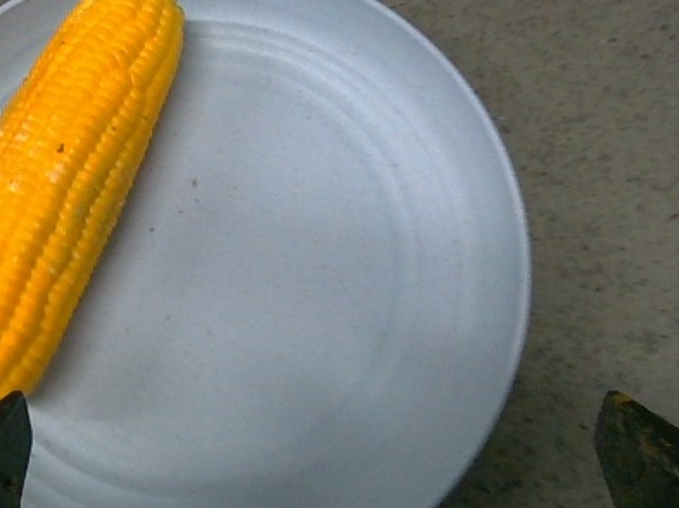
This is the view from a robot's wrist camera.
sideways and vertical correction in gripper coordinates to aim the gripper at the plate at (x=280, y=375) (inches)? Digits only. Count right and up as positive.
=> [0.2, -3.3]
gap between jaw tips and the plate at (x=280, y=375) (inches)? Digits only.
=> 5.3
